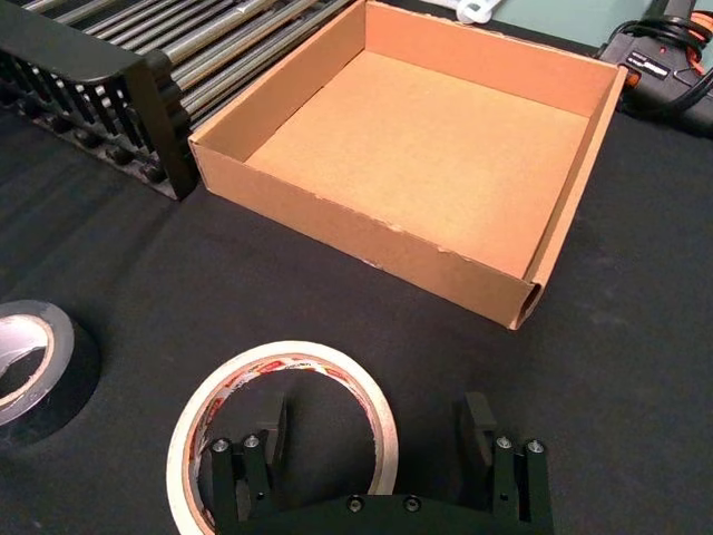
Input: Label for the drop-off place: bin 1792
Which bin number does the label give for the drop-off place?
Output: Bin 1792
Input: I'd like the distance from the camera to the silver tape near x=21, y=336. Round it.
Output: approximately 20 cm
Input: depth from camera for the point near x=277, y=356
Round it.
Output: approximately 20 cm
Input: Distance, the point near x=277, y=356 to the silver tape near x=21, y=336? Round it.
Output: approximately 12 cm
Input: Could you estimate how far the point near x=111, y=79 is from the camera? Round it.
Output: approximately 19 cm
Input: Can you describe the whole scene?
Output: An empty, shallow cardboard box sits on a dark cloth-like surface, next to a black frame holding a row of metal rods. Two rolls of tape lie nearer the camera, one at the left edge and one partly behind the black gripper. In the top right corner there is a dark tool-like object with a coiled black cable.
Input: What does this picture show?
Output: It shows an open, empty cardboard box and two rolls of tape on a black surface, with a black gripper at the bottom edge.
